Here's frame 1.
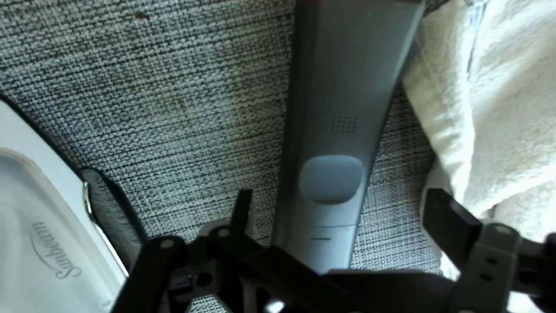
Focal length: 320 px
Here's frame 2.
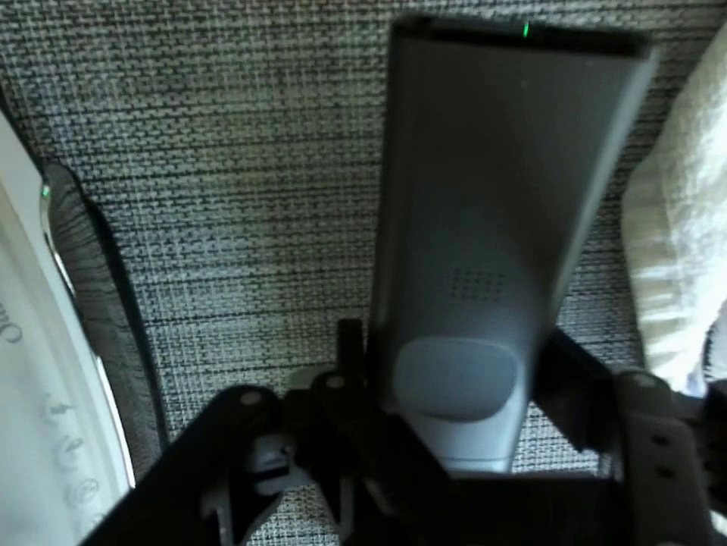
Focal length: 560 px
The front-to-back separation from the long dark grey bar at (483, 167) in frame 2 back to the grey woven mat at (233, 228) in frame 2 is 5.4 centimetres.
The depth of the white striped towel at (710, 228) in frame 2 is 15.3 centimetres.
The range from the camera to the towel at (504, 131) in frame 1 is 17.0 centimetres.
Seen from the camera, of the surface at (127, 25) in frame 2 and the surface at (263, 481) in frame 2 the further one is the surface at (127, 25) in frame 2.
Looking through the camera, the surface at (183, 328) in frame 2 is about 17.7 centimetres away.
